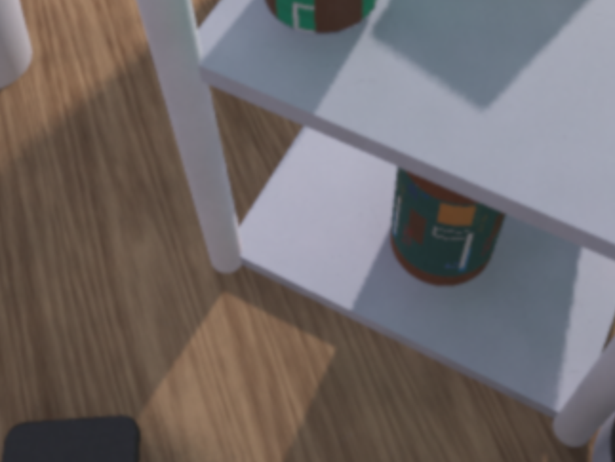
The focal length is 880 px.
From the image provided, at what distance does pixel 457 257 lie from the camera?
1.660 feet

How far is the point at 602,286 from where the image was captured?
0.540m

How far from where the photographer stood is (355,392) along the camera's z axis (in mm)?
530

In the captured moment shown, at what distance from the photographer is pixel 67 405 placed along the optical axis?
20.97 inches

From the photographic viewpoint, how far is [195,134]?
420 mm

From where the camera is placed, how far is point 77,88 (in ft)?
2.073
